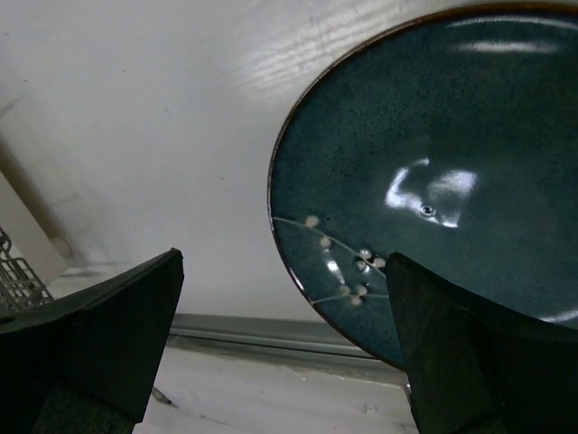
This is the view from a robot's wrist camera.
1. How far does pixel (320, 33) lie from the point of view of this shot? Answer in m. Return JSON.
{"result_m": 0.179}
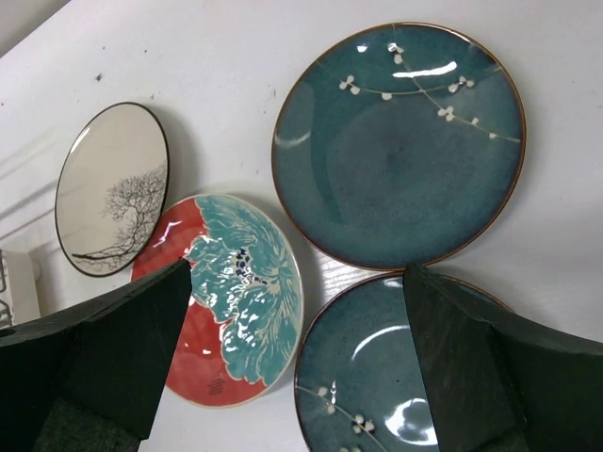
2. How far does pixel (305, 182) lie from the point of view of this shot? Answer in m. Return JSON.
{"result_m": 0.351}
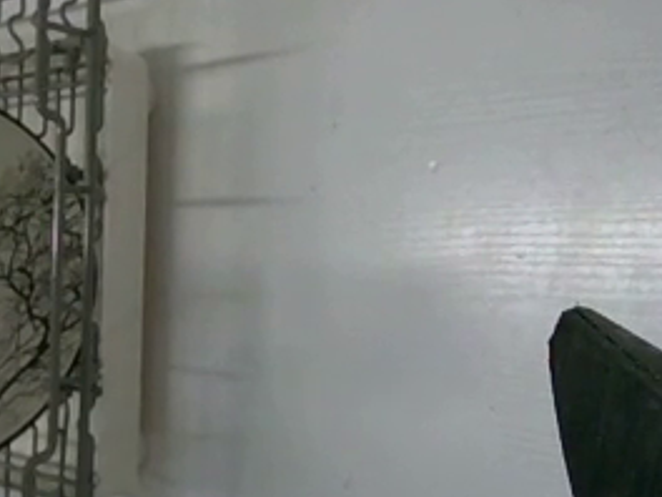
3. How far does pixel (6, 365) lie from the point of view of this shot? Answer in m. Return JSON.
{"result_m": 0.567}
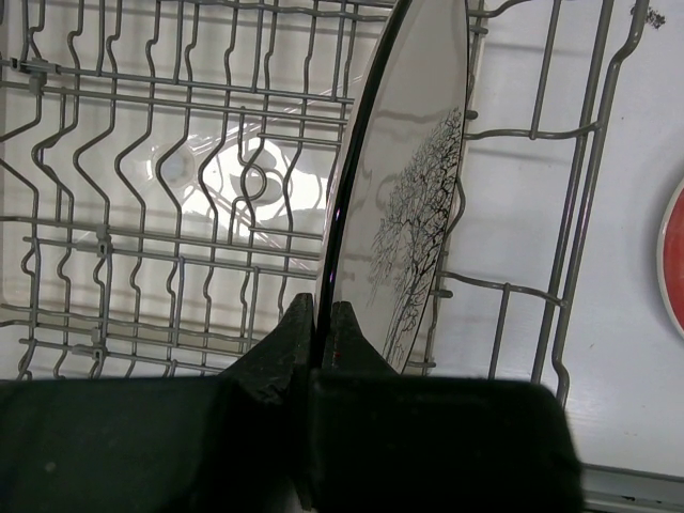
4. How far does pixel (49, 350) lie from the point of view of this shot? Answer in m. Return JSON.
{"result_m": 0.347}
